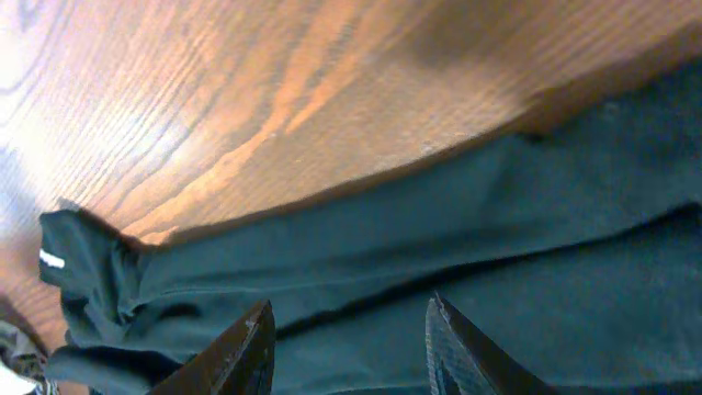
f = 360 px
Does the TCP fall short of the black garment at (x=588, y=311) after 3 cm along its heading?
yes
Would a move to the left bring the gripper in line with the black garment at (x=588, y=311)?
no
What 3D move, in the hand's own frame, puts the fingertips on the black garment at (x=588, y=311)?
11.1 cm to the right, then 4.5 cm down, then 5.5 cm forward
